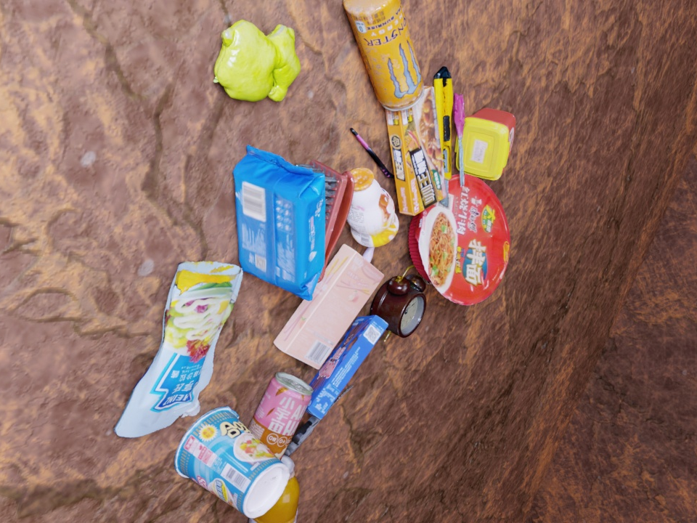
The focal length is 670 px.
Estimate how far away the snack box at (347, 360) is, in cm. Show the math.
Edge pixels: (377, 315), (308, 413)
Actual size across the view ≈ 16.6 cm
Apparent size = √((377 - 308)² + (413 - 315)²) = 120 px
Distance from the camera = focal length × actual size / apparent size = 670 × 16.6 / 120 = 92.7 cm
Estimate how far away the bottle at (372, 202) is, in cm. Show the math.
Edge pixels: (366, 167), (365, 247)
Actual size across the view ≈ 9.9 cm
Apparent size = √((366 - 365)² + (247 - 167)²) = 80 px
Distance from the camera = focal length × actual size / apparent size = 670 × 9.9 / 80 = 82.9 cm
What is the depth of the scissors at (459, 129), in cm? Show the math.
Edge pixels: (461, 94), (460, 187)
Actual size across the view ≈ 13.0 cm
Apparent size = √((461 - 460)² + (187 - 94)²) = 93 px
Distance from the camera = focal length × actual size / apparent size = 670 × 13.0 / 93 = 93.7 cm
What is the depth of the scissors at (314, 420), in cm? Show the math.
Edge pixels: (349, 385), (285, 456)
Actual size across the view ≈ 14.0 cm
Apparent size = √((349 - 285)² + (456 - 385)²) = 96 px
Distance from the camera = focal length × actual size / apparent size = 670 × 14.0 / 96 = 97.7 cm
